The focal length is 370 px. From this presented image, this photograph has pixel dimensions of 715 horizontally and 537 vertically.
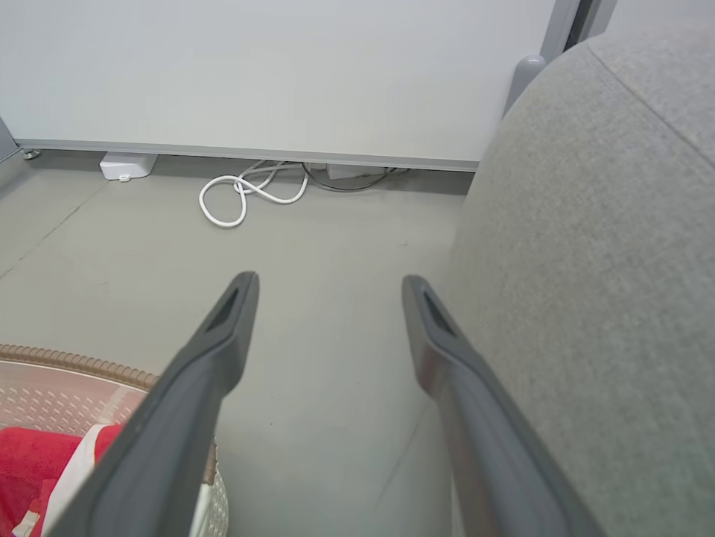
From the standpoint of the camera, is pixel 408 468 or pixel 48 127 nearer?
pixel 408 468

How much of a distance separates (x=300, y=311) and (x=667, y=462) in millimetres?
432

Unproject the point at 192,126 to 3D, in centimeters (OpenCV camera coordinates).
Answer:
(-29.1, -25.0, 62.0)

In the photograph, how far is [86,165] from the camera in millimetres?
742

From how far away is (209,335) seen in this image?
8.1 centimetres

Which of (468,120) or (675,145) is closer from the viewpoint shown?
(675,145)

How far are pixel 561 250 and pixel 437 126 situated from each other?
1.574 feet

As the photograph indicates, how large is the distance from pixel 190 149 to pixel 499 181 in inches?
23.47

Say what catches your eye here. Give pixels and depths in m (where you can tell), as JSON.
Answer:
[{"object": "seat", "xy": [641, 260], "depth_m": 0.118}, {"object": "white cable coil", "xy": [244, 189]}, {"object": "basket", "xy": [9, 354], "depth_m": 0.256}]

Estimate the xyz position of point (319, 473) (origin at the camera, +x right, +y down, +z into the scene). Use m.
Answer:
(-0.038, 0.201, 0.356)

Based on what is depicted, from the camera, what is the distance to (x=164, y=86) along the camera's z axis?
22.52 inches

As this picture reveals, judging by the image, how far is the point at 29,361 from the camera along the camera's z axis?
25.8 centimetres

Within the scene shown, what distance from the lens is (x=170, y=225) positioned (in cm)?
60.9

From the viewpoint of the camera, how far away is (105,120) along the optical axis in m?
0.627

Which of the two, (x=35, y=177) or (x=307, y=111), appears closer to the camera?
(x=307, y=111)

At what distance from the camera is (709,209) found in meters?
0.109

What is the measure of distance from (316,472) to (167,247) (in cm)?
41.7

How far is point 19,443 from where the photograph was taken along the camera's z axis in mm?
306
